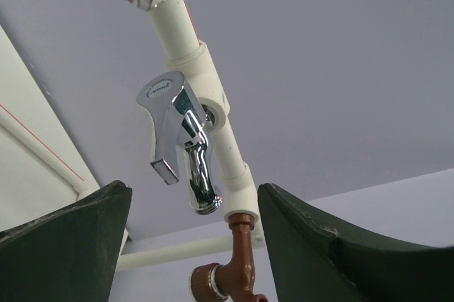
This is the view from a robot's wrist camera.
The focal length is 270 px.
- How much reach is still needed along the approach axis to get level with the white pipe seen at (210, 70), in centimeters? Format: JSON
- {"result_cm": 9.1}
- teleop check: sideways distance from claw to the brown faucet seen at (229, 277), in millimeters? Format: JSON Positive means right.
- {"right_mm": 32}
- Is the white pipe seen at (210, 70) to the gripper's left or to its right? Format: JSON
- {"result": "right"}
